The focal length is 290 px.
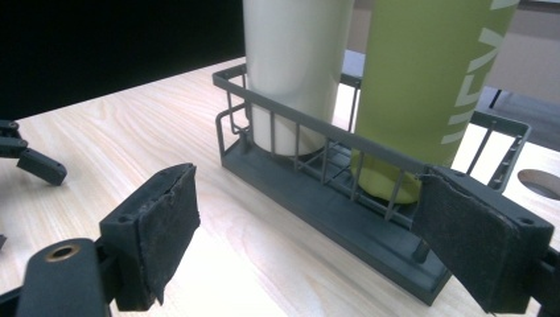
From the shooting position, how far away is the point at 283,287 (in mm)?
208

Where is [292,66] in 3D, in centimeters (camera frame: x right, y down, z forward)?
(0.9, -6.5, 20.5)

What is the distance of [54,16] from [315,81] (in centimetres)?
54.3

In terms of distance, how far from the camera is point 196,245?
0.237m

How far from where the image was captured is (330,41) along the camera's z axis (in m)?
0.200

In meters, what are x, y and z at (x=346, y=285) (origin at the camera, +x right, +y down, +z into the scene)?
(0.049, 0.093, 0.209)

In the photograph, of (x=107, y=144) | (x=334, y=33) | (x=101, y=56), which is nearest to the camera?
(x=334, y=33)

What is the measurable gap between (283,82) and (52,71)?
0.542 m

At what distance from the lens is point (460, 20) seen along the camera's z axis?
0.134 m

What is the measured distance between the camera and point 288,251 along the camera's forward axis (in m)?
0.233

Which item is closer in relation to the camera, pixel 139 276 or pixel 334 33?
pixel 139 276

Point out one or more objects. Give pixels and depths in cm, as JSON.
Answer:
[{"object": "rack", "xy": [344, 204], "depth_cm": 24.5}]

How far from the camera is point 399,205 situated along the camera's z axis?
20.9cm

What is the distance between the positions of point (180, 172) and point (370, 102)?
0.436 feet

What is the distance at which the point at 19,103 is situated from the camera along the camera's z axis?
51.9 centimetres

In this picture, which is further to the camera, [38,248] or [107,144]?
[107,144]

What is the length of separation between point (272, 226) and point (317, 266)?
53 millimetres

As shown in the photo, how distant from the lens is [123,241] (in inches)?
2.48
